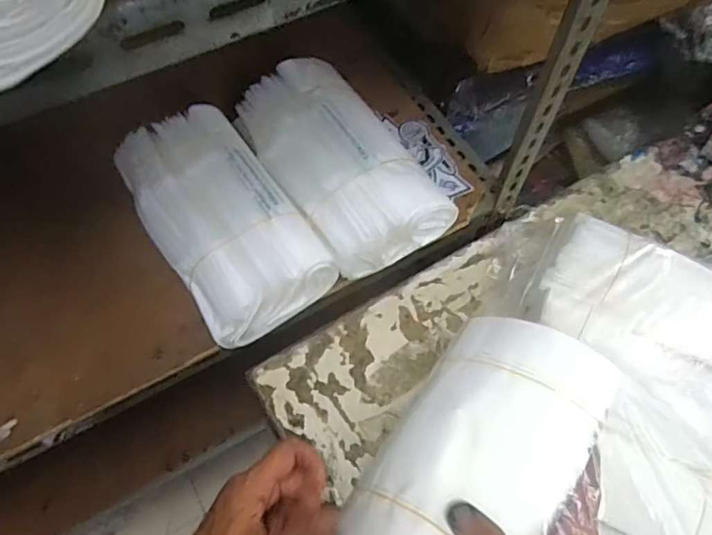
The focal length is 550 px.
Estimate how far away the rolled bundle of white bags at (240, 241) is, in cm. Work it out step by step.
Edge pixels: (162, 120), (286, 319)
True span ≈ 26.1 cm
Apparent span = √((286 - 162)² + (319 - 120)²) = 234 px
Depth = focal length · true span / apparent span = 550 · 26.1 / 234 = 61.3 cm
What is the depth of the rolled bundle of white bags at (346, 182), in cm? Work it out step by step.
Edge pixels: (276, 66), (411, 253)
True span ≈ 27.0 cm
Apparent span = √((411 - 276)² + (253 - 66)²) = 231 px
Depth = focal length · true span / apparent span = 550 · 27.0 / 231 = 64.3 cm
